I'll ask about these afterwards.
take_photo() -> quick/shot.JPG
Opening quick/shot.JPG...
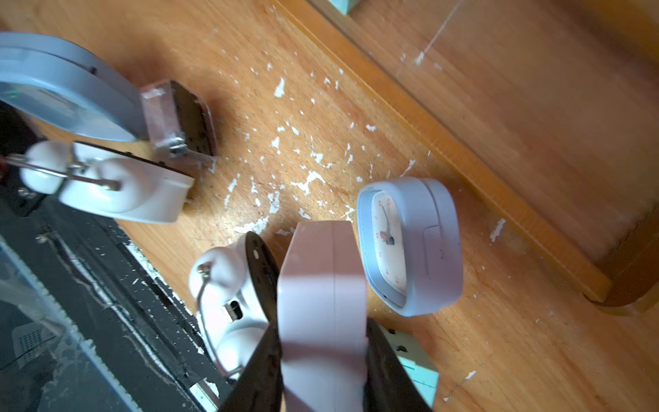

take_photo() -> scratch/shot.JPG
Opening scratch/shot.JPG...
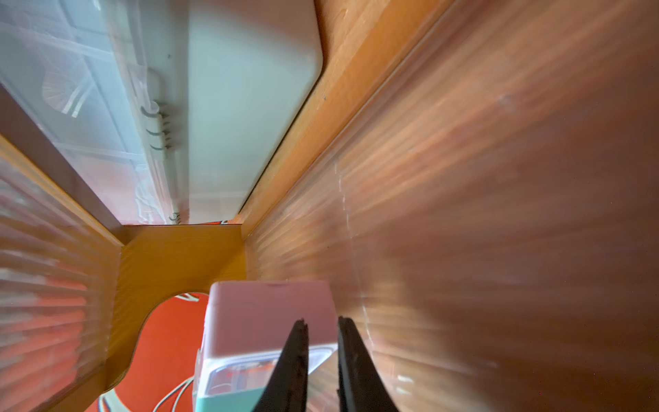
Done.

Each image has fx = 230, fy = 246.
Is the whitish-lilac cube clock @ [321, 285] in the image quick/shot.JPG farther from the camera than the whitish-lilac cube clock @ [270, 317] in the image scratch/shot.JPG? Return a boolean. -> False
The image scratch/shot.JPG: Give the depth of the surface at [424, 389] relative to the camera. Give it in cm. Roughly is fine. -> Approx. 9 centimeters.
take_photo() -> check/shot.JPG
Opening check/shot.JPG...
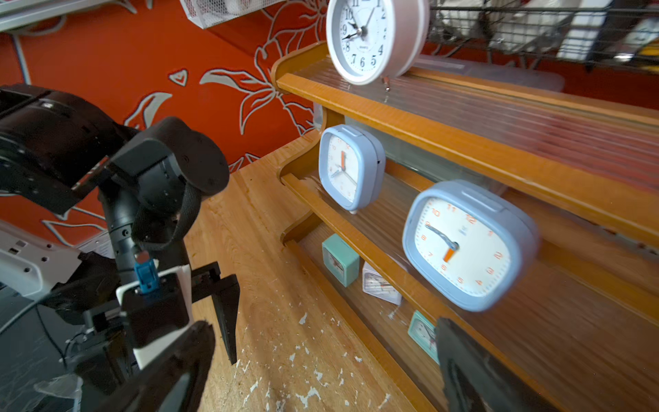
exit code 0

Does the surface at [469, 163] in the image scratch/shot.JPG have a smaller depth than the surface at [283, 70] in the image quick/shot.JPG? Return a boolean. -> True
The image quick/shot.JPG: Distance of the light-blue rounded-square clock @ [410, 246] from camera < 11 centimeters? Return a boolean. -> False
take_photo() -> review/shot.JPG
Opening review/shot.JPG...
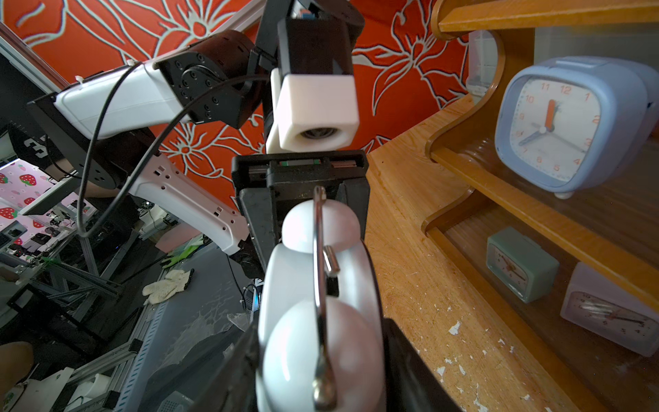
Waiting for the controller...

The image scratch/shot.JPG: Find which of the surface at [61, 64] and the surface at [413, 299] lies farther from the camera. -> The surface at [61, 64].
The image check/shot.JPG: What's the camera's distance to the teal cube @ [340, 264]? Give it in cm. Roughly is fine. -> Approx. 36 centimeters.
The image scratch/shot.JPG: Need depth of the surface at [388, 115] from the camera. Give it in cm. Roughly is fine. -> Approx. 11 centimeters.
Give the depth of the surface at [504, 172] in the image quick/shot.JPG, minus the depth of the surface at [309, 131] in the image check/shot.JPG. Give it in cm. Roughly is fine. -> -63 centimeters.
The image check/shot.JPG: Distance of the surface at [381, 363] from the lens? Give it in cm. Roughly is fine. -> Approx. 31 centimeters.
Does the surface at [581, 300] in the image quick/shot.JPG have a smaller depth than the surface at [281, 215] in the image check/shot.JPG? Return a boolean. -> True
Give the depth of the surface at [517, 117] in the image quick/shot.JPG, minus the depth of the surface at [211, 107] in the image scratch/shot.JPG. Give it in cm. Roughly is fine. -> 6 centimeters.
